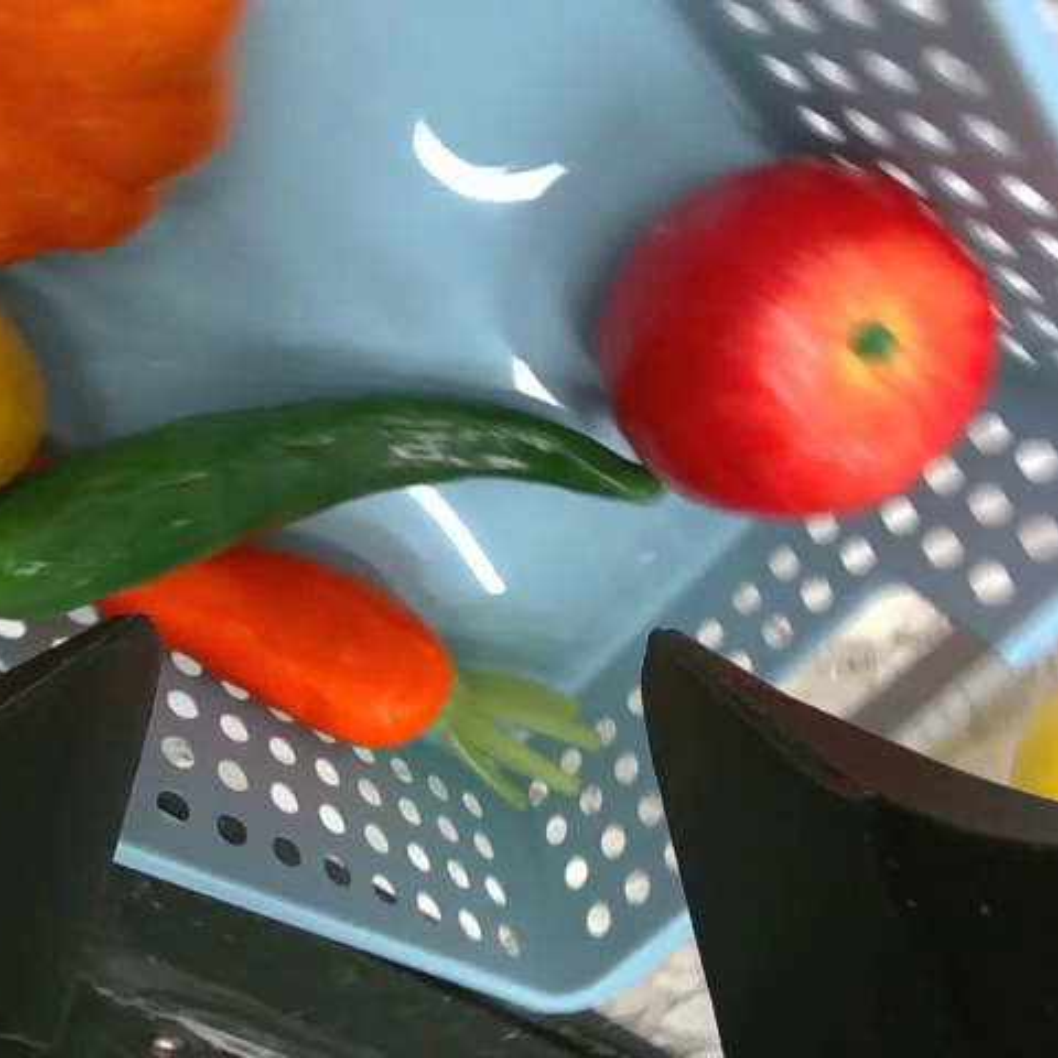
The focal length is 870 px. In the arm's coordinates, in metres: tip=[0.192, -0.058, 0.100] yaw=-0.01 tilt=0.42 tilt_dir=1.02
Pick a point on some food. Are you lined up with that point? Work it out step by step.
Food: at (799, 325)
Going straight down, the gripper lands at: (342, 492)
Error right in the image ≈ 0.081 m
Error up in the image ≈ 0.046 m
Image right, in the arm's axes = (cos(yaw), sin(yaw)) = (cos(-0.01), sin(-0.01)) = (1.000, -0.010)
Image up, in the arm's axes = (-sin(yaw), cos(yaw)) = (0.010, 1.000)
Move = error right * image right + error up * image up = 0.081 * (1.000, -0.010) + 0.046 * (0.010, 1.000) = (0.081, 0.045) m
New position = tip + move = (0.192, -0.058) + (0.081, 0.045) = (0.273, -0.013) m
Distance to move = sqrt(0.081^2 + 0.045^2) = 0.093 m
Lined up (within 0.02 m)? 0.093 >= 0.02, so no
